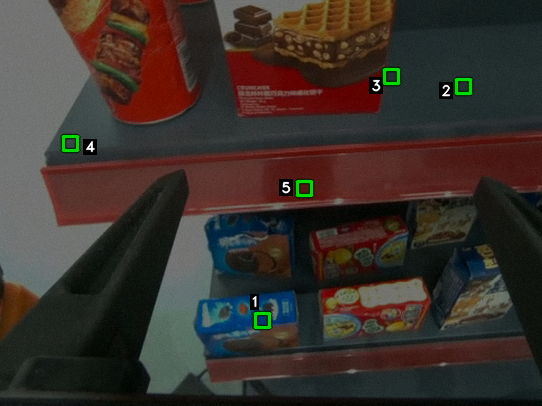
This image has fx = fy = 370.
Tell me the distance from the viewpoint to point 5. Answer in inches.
approximately 9.8 in

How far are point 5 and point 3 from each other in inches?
approximately 4.5 in

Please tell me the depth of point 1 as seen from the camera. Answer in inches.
approximately 19.7 in

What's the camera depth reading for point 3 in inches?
approximately 10.9 in

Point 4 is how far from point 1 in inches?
approximately 13.2 in

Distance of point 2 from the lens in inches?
approximately 10.2 in

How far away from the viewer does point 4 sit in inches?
approximately 10.4 in

